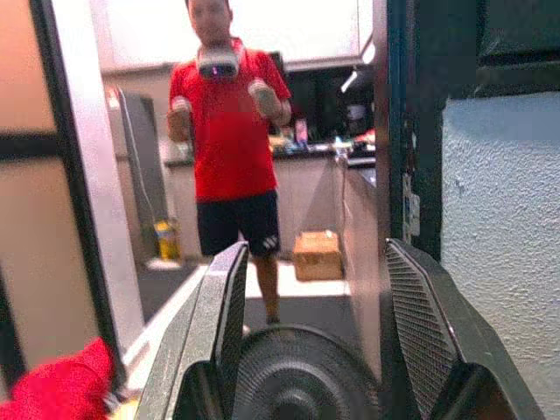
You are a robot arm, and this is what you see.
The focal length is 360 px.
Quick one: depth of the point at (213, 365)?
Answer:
7 centimetres.
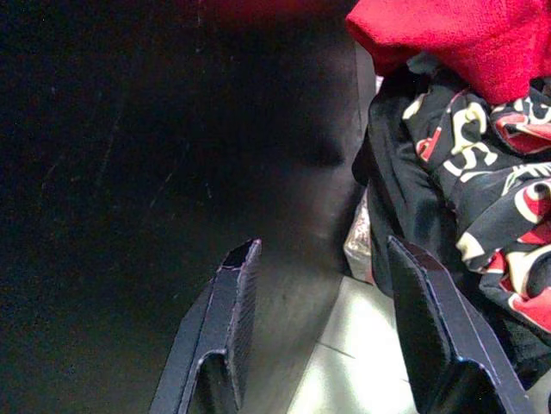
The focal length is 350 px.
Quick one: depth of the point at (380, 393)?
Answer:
65 centimetres.
